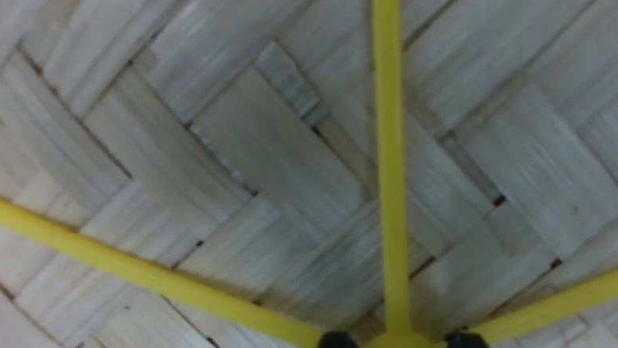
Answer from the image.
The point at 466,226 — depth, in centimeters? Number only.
12.7
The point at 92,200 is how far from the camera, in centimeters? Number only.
13.4
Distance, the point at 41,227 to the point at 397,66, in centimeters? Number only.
7.2
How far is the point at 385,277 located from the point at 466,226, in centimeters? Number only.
1.7
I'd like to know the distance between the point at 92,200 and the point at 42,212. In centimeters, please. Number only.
1.1
